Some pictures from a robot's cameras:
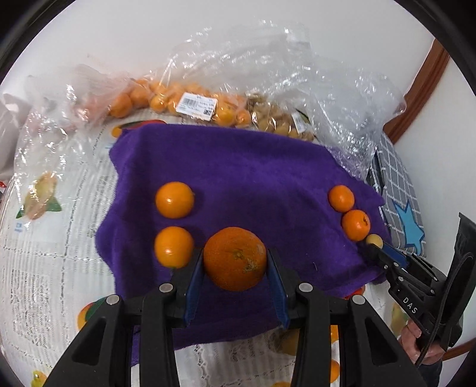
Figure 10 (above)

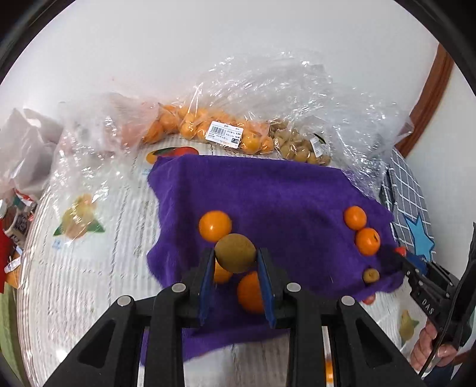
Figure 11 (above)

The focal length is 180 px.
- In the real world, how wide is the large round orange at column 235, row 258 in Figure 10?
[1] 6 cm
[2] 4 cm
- [2]
